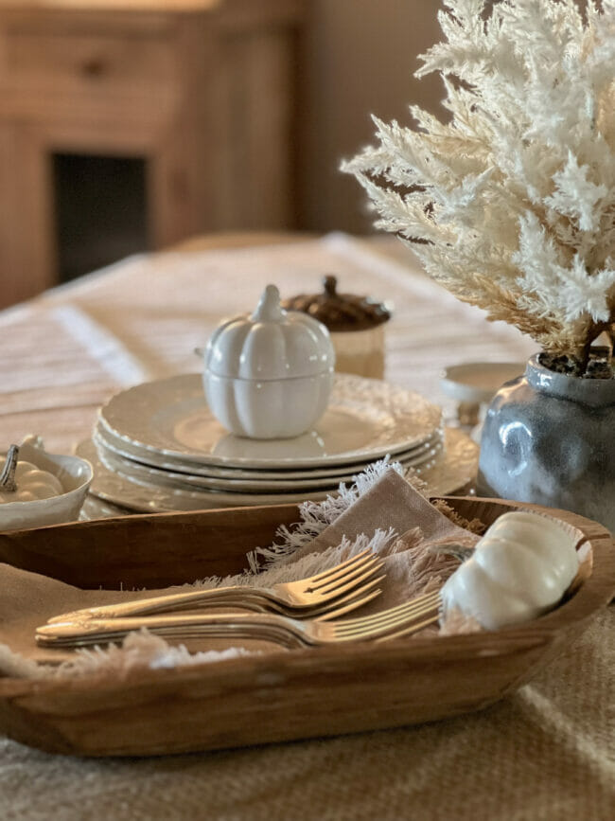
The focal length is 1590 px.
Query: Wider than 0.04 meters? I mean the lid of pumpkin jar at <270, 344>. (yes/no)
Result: yes
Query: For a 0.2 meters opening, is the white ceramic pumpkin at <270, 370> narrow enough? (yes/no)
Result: yes
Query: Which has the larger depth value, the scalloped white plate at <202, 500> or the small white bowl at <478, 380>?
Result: the small white bowl
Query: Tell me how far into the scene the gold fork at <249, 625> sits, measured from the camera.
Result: around 0.822 meters
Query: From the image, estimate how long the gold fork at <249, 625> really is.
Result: around 0.207 meters
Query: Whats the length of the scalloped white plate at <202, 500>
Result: around 0.253 meters
